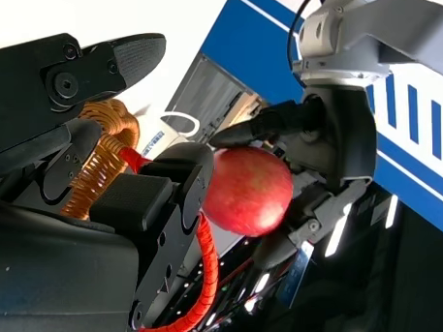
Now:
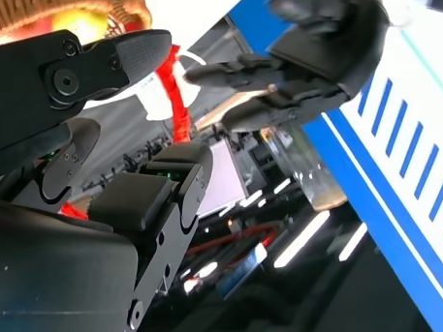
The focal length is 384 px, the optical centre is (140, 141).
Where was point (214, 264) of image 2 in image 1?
[266, 276]
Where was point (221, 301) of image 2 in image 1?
[287, 311]
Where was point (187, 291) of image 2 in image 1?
[250, 311]
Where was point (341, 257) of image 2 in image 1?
[387, 225]
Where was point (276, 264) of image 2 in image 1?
[327, 253]
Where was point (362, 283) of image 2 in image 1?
[418, 244]
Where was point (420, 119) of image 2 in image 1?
[409, 83]
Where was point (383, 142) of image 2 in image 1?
[383, 115]
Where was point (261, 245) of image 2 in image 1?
[305, 242]
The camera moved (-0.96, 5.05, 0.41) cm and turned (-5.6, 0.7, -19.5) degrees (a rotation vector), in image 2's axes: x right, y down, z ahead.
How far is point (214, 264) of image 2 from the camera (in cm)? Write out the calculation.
In image 1: (266, 276)
Lens distortion: small
Without the rotation = (266, 276) rotated by (5.6, -0.7, 19.5) degrees = (213, 267)
Disparity in y = 267 - 264 = 3 px, too small to triangulate
Estimated depth ≈ 497.2 cm
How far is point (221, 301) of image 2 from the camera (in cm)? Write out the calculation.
In image 1: (287, 311)
Lens distortion: small
Without the rotation = (287, 311) rotated by (5.6, -0.7, 19.5) degrees = (220, 304)
Disparity in y = 304 - 301 = 3 px, too small to triangulate
Estimated depth ≈ 420.7 cm
